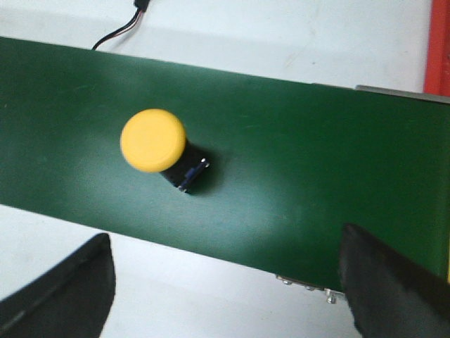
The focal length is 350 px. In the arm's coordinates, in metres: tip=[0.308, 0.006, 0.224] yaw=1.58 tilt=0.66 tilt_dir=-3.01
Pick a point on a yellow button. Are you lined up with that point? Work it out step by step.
Yellow button: pixel (153, 134)
Going straight down, the gripper lands at: (249, 261)
Offset right in the image ≈ -0.045 m
Offset up in the image ≈ 0.066 m
Image right, in the arm's axes = (cos(yaw), sin(yaw)) = (cos(1.58), sin(1.58)) = (-0.009, 1.000)
Image up, in the arm's axes = (-sin(yaw), cos(yaw)) = (-1.000, -0.009)
Move = offset right × image right + offset up × image up = -0.045 × (-0.009, 1.000) + 0.066 × (-1.000, -0.009) = (-0.066, -0.046) m
Goal = tip + move = (0.308, 0.006) + (-0.066, -0.046) = (0.242, -0.040) m
Length of the move = √((-0.066)² + (-0.046)²) = 0.080 m
Lined up (within 0.02 m)? 0.080 ≥ 0.02, so no
